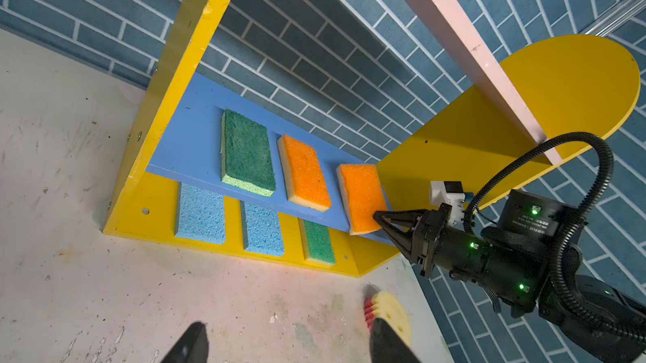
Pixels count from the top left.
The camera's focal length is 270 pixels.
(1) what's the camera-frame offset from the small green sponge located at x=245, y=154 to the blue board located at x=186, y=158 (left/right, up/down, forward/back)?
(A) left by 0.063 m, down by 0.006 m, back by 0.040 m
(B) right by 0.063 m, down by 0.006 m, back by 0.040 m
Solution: A
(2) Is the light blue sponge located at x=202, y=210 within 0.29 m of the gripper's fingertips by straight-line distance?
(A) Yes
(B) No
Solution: B
